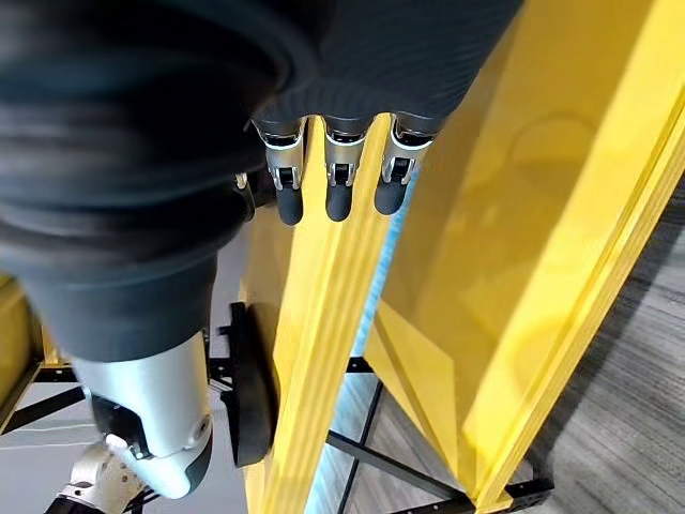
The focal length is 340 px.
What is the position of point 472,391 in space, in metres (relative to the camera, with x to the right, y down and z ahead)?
(0.214, 0.171, 0.489)

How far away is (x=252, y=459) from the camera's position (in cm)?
33.5

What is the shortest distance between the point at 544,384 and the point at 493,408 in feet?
0.272

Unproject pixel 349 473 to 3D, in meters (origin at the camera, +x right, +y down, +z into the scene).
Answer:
(0.077, 0.627, 1.059)

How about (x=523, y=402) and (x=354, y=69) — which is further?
(x=523, y=402)

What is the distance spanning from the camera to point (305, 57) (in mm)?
59

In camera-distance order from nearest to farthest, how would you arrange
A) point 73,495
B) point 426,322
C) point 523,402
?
1. point 73,495
2. point 523,402
3. point 426,322

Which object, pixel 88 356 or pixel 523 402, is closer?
pixel 88 356

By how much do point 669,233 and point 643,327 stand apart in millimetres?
123

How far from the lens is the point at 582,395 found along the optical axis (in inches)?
19.70

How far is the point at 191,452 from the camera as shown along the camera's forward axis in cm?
13.5

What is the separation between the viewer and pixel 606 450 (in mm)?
469

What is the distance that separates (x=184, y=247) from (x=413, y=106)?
0.206ft

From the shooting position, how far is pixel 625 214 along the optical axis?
1.123 feet

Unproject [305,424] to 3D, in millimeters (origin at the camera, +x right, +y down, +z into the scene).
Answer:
(-17, 129, 289)

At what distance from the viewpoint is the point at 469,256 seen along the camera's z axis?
1.666 ft

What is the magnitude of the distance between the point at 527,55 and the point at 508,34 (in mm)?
53

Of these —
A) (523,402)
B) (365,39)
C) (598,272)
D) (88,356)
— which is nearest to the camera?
(365,39)

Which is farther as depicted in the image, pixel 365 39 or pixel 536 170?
pixel 536 170

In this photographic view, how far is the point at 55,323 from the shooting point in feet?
0.253

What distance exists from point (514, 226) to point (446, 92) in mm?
427

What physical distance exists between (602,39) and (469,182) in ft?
0.687

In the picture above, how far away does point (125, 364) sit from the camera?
0.303 feet
